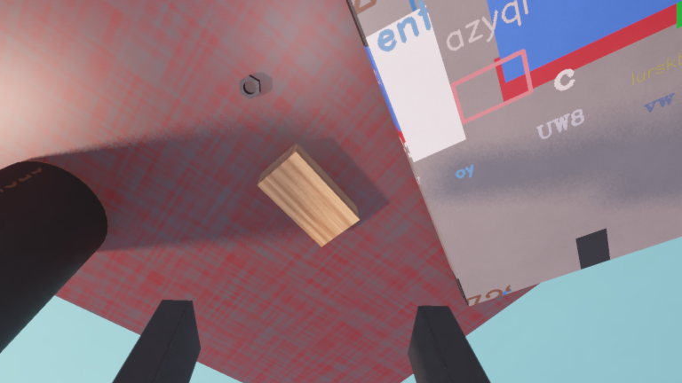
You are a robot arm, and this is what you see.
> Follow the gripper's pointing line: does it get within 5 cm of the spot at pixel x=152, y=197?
no
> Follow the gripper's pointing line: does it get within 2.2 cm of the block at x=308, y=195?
yes
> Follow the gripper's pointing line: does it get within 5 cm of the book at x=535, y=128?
no
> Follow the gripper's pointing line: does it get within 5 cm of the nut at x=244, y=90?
no
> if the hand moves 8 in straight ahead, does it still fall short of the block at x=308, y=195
no
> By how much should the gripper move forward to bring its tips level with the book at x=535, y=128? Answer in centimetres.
8.8 cm in the pointing direction.
